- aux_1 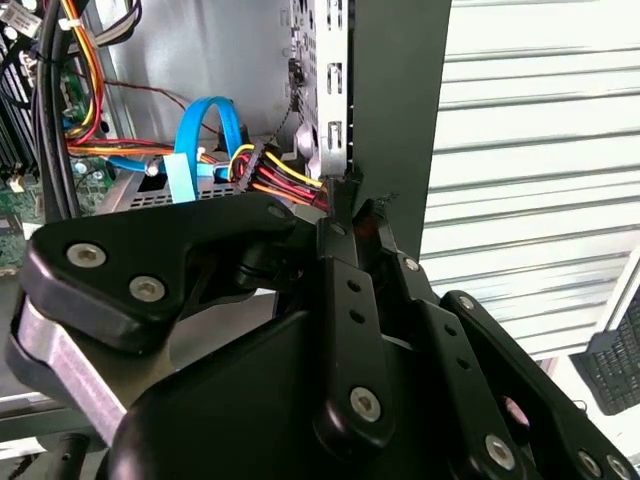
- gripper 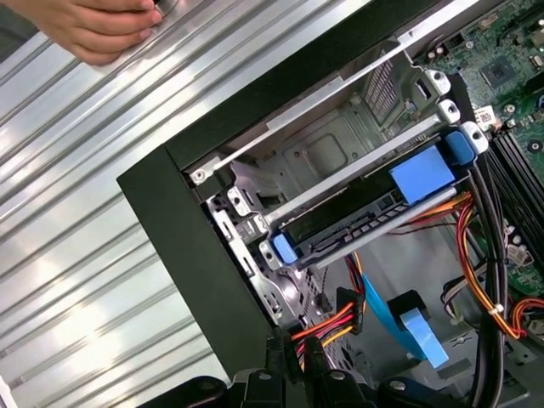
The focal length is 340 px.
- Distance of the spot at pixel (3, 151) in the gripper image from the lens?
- Roughly 40 cm.
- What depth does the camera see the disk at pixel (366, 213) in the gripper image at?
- Depth: 18 cm.
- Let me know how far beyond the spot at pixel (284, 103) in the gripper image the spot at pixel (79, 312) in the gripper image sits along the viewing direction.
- 23 cm behind.
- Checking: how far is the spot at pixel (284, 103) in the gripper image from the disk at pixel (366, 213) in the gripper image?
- roughly 7 cm
